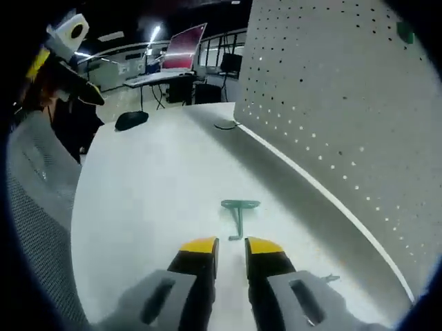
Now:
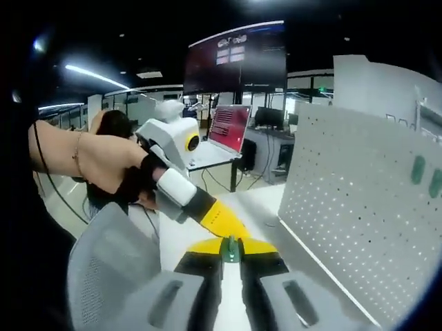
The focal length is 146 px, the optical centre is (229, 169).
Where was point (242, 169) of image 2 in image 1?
hidden
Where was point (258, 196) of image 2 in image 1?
[211, 106]
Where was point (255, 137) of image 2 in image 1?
[220, 82]
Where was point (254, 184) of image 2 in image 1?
hidden
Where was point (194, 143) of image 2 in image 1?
moved
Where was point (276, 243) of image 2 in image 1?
[231, 144]
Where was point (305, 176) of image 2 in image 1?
[261, 53]
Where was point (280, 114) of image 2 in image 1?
hidden
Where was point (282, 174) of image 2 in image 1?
hidden
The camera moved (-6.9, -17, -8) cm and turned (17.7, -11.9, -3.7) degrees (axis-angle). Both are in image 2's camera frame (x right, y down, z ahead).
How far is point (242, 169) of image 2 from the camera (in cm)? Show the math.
Same point in image 1: hidden, so can't triangulate
Estimated depth ≈ 267.3 cm
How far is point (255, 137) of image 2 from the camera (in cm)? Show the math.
Same point in image 1: (220, 82)
Lens distortion: too large to triangulate
Estimated depth ≈ 259.1 cm
